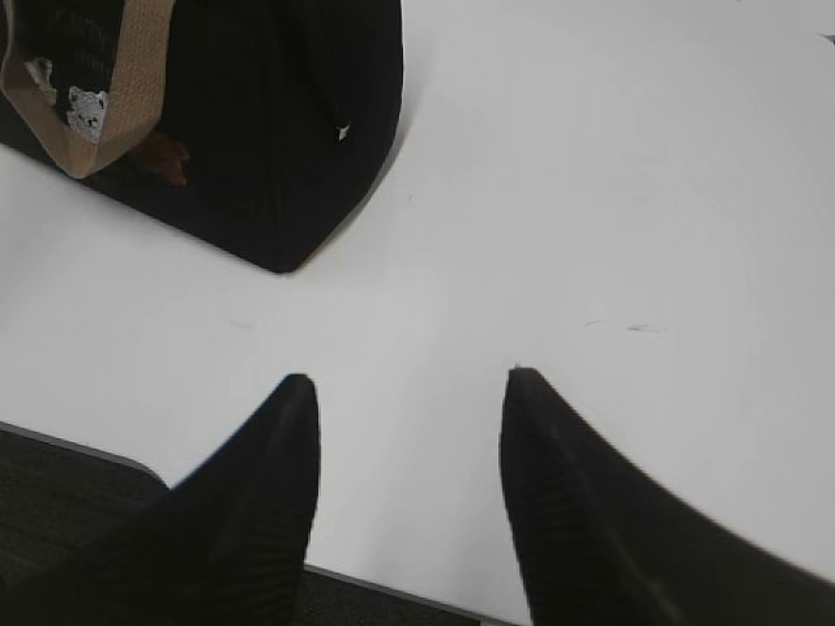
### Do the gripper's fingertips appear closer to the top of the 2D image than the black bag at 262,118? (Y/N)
N

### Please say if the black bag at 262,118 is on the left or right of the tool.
Left

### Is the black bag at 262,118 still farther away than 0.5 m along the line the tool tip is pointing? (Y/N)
N

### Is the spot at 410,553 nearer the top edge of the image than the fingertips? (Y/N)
N

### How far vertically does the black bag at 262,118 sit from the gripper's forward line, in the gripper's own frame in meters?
0.019 m up

